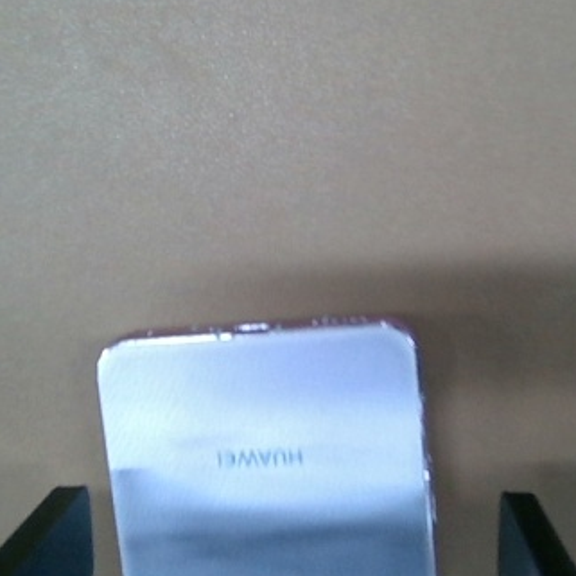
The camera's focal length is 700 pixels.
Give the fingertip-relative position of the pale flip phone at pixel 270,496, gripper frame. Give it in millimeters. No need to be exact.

6 to the left, 7 up, 9 back

